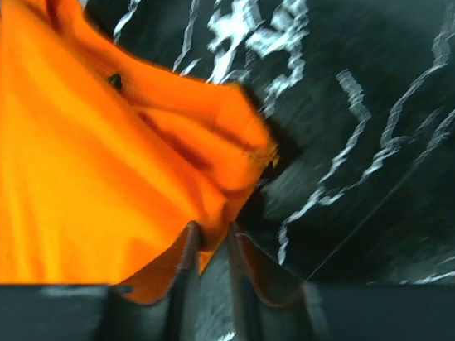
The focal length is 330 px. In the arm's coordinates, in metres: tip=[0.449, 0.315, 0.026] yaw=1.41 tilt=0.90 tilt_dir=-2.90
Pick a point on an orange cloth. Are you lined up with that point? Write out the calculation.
Orange cloth: at (79, 175)
Spot straight below the gripper: (213, 229)
Gap right in the image ≈ -0.074 m
Gap up in the image ≈ 0.025 m
Image right, in the arm's axes = (cos(yaw), sin(yaw)) = (cos(1.41), sin(1.41)) = (0.160, 0.987)
Image up, in the arm's axes = (-sin(yaw), cos(yaw)) = (-0.987, 0.160)
Move = gap right × image right + gap up × image up = -0.074 × (0.160, 0.987) + 0.025 × (-0.987, 0.160) = (-0.037, -0.069) m
New position = tip + move = (0.449, 0.315) + (-0.037, -0.069) = (0.412, 0.246) m
Length of the move = √((-0.037)² + (-0.069)²) = 0.078 m
Lined up (within 0.02 m)? 0.078 ≥ 0.02, so no
